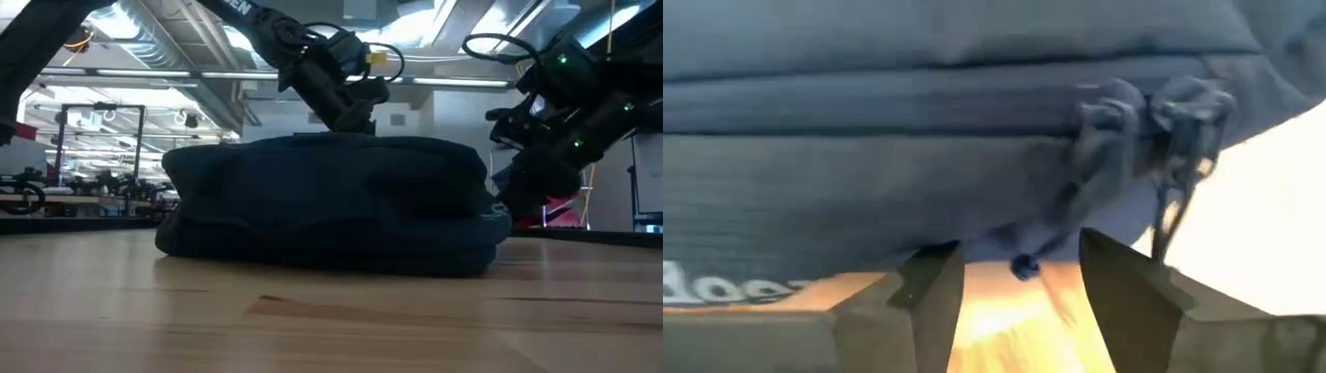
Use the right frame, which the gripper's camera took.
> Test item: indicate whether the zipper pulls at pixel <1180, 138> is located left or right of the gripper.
Right
